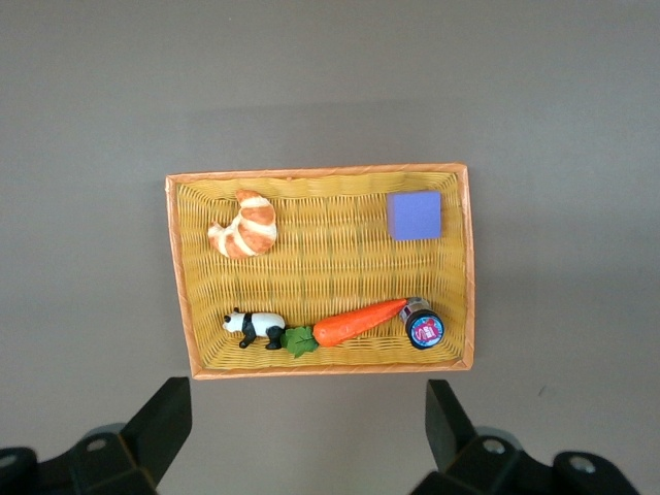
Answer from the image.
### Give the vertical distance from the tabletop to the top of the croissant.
about 5.2 cm

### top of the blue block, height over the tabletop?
about 6.9 cm

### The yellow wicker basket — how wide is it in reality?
about 27.8 cm

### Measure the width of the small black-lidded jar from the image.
about 4.3 cm

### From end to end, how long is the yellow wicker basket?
about 39.8 cm

